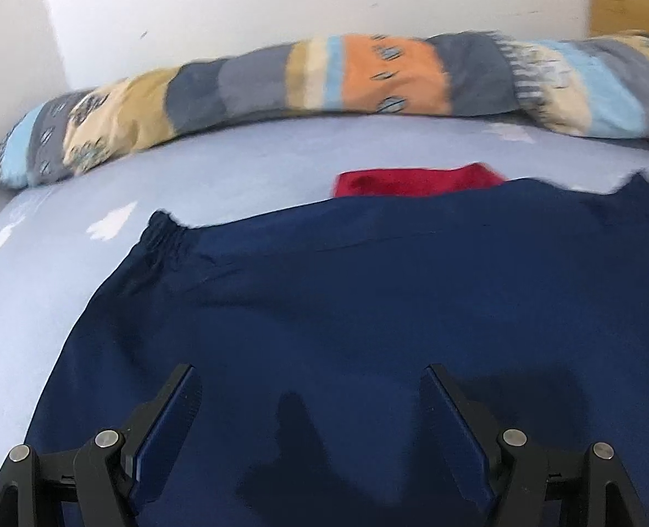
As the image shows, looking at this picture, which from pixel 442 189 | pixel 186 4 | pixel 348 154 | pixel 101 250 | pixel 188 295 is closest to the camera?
pixel 188 295

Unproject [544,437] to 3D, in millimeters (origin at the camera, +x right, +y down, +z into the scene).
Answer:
(111, 84, 126)

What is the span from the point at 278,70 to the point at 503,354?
1.663ft

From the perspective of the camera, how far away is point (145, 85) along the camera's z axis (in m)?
0.51

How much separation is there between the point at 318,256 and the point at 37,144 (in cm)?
71.6

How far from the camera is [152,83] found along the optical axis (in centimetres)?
50.8

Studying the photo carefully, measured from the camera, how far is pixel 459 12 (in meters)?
0.78

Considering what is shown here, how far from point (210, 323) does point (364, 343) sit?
0.10 m

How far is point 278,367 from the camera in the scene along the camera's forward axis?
7.45 inches

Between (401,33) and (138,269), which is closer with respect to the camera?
(138,269)

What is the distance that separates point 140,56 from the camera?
826 mm

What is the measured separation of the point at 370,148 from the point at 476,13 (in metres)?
0.84

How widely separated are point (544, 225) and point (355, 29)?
912 mm

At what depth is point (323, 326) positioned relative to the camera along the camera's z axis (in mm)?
208

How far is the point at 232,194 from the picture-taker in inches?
14.70

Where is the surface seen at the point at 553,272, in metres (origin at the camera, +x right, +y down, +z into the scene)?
(0.153, 0.004, 0.191)

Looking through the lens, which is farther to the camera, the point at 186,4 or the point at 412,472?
the point at 186,4

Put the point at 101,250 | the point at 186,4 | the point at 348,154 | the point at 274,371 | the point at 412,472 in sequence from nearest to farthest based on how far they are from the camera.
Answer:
the point at 412,472
the point at 274,371
the point at 101,250
the point at 348,154
the point at 186,4

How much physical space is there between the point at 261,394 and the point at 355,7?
103.6cm

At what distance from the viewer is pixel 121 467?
0.06m

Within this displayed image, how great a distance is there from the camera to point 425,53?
47.7 centimetres

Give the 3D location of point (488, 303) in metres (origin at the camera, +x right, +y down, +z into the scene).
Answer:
(0.101, 0.023, 0.191)

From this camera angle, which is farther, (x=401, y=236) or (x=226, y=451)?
(x=401, y=236)
